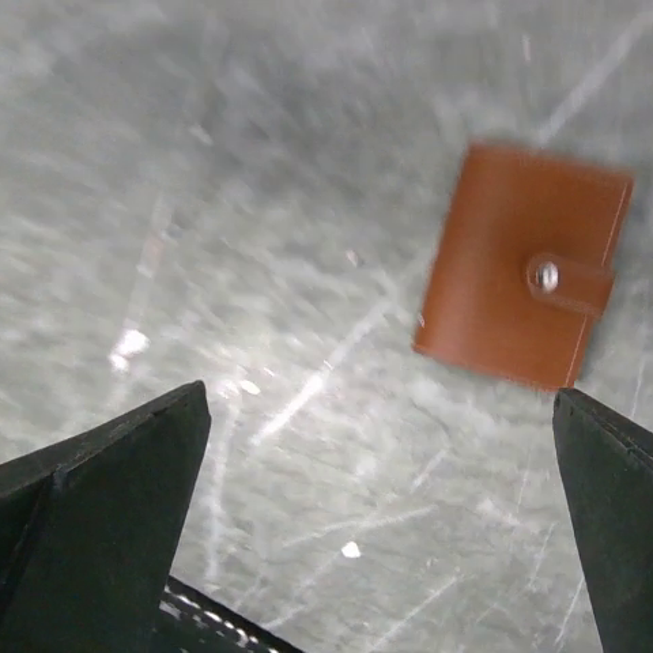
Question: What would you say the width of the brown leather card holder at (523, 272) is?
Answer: ~3.2 inches

